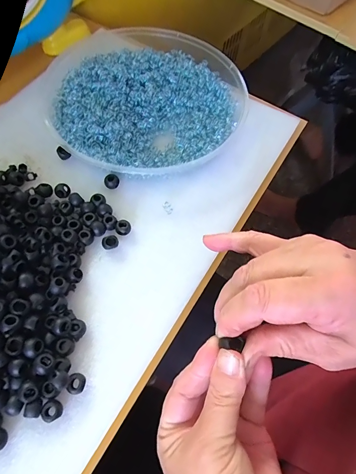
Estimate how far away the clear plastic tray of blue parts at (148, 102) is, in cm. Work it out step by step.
Opposite edges: (51, 100), (247, 98)
True size ≈ 24.0 cm
Size in the image = sqrt((247 - 51)^2 + (100 - 98)^2) = 196 px
Focal length ≈ 320 px
Depth = focal length * true size / size in the image = 320 * 24.0 / 196 = 39.2 cm
